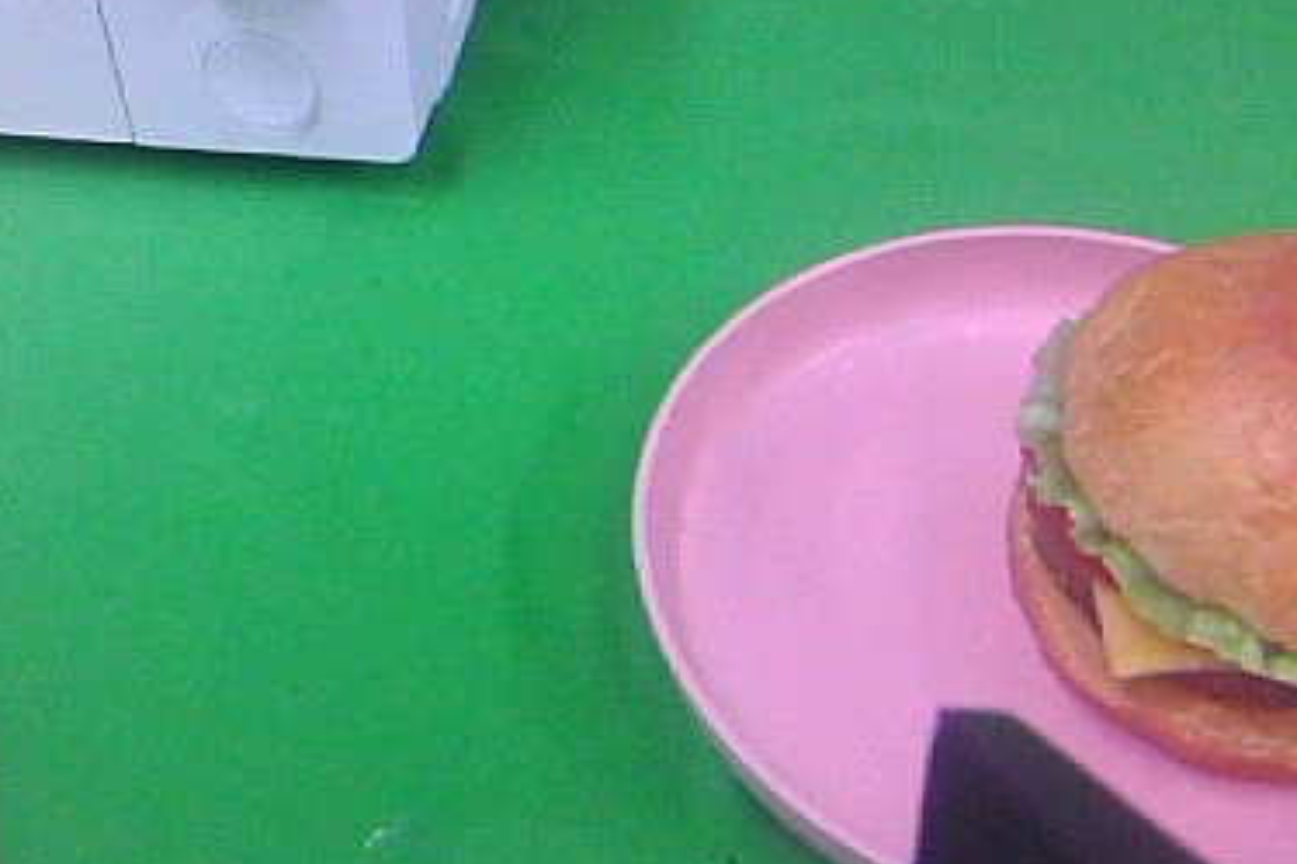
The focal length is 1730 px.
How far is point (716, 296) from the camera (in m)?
0.506
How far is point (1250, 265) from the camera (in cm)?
35.4
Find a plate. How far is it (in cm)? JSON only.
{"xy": [830, 463], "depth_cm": 45.2}
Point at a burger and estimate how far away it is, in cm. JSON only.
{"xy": [1291, 515], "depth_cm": 32.2}
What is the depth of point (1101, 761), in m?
0.392
